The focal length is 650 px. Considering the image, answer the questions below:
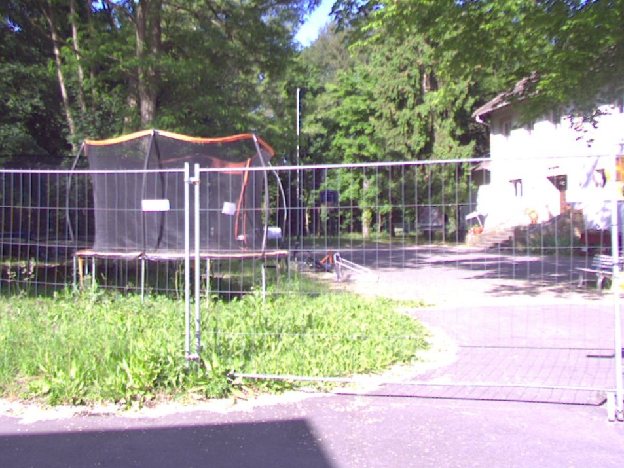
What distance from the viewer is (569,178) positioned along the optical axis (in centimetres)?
3203

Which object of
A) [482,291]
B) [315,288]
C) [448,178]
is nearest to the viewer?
[315,288]

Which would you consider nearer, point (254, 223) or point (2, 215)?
point (254, 223)

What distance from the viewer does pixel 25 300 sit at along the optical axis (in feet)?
34.0

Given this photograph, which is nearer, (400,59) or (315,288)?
(315,288)

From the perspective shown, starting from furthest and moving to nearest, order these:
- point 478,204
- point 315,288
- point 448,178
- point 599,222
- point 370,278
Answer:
point 478,204
point 448,178
point 599,222
point 370,278
point 315,288

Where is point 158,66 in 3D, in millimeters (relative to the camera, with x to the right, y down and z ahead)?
(-4204, -4437, 17241)

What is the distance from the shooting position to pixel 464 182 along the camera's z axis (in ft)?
145

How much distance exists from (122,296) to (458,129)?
104 ft

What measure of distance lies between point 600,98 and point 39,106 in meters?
18.3

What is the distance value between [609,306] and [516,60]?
17.7 feet

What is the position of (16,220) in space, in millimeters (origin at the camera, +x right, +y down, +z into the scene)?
(-5998, -264, 12679)

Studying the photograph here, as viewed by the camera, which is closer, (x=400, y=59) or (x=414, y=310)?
(x=414, y=310)

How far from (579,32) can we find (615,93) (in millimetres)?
2436

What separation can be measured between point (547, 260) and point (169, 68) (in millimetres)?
15574

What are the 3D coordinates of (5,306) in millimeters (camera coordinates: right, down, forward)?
(-4672, 1074, 9584)

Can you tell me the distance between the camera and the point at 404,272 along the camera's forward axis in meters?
20.8

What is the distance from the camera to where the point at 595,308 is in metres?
11.3

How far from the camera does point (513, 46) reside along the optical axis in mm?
13128

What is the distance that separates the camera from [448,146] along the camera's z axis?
36875 millimetres

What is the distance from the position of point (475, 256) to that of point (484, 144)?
862 inches

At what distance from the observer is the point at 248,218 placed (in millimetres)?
10051

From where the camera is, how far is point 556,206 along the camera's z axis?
34.1 meters
